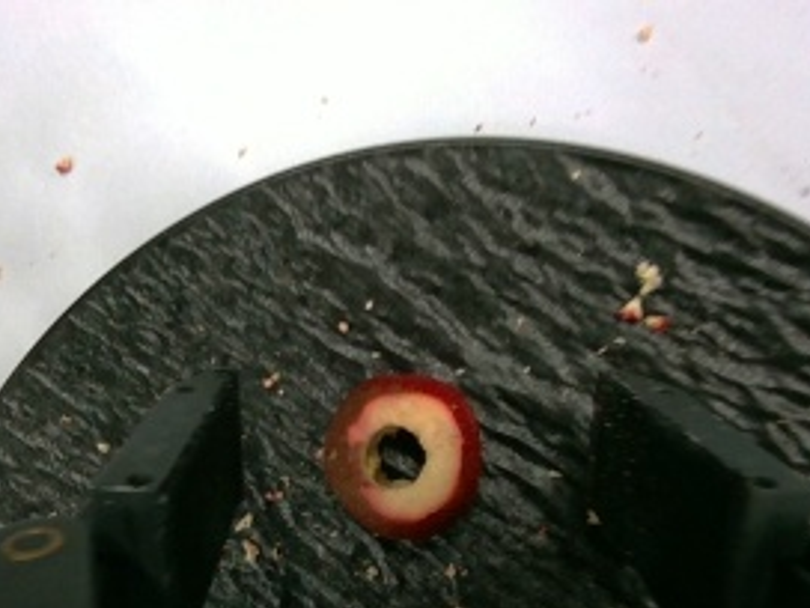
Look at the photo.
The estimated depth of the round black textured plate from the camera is 12.6cm.
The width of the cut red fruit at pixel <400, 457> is 2.8cm.
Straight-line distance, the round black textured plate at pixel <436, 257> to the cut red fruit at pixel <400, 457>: 4.0cm.
